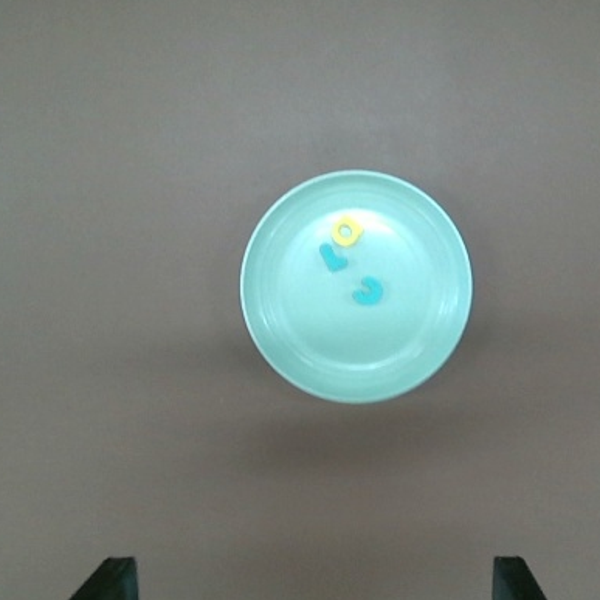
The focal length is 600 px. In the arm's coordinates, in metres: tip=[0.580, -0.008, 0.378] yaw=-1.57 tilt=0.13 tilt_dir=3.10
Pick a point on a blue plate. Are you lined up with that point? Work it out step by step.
Blue plate: at (355, 273)
Where the gripper would land: (345, 319)
Offset right in the image ≈ 0.009 m
Offset up in the image ≈ 0.040 m
Image right, in the arm's axes = (cos(yaw), sin(yaw)) = (cos(-1.57), sin(-1.57)) = (0.001, -1.000)
Image up, in the arm's axes = (-sin(yaw), cos(yaw)) = (1.000, 0.001)
Move = offset right · image right + offset up · image up = 0.009 · (0.001, -1.000) + 0.040 · (1.000, 0.001) = (0.040, -0.009) m
Target = tip + move = (0.580, -0.008) + (0.040, -0.009) = (0.620, -0.017) m
Length of the move = √(0.040² + (-0.009)²) = 0.041 m
Lined up (within 0.02 m)? 0.041 ≥ 0.02, so no
